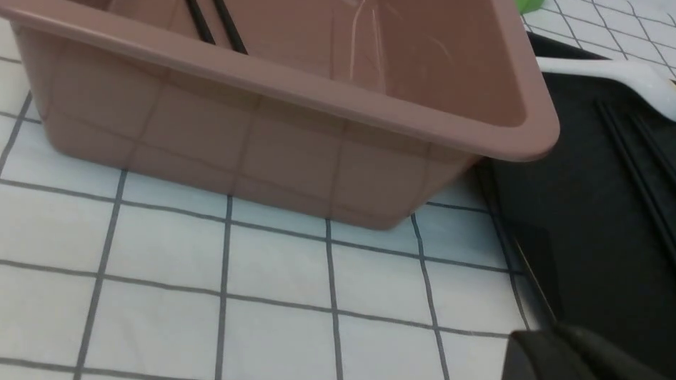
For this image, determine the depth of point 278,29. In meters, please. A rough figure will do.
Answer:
0.41 meters
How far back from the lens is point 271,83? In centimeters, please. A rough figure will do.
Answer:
22 centimeters
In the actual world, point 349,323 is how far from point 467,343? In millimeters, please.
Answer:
55 millimeters
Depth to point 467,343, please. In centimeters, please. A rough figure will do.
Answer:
28 centimeters
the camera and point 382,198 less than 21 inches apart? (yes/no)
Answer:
Yes
